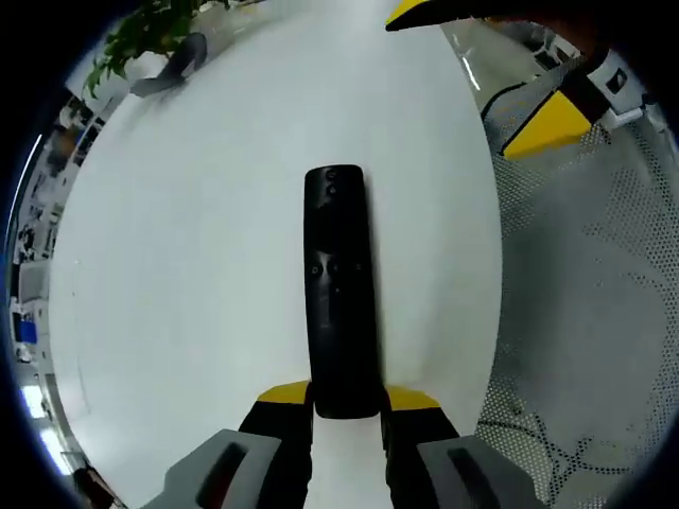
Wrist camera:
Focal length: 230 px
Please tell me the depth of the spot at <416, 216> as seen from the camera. The depth is 0.14 metres.
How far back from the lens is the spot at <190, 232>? I'd estimate 0.15 metres.
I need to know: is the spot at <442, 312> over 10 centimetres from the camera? Yes.
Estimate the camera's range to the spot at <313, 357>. Looks like 0.11 metres.
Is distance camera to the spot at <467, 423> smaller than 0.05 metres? No.
